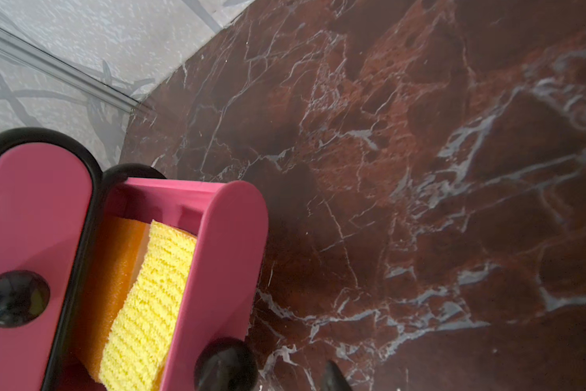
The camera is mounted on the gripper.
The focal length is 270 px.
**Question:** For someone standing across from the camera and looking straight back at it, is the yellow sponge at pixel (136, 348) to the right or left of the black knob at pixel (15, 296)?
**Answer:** Left.

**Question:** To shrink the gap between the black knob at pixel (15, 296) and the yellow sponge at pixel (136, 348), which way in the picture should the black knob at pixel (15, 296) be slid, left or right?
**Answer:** Right.

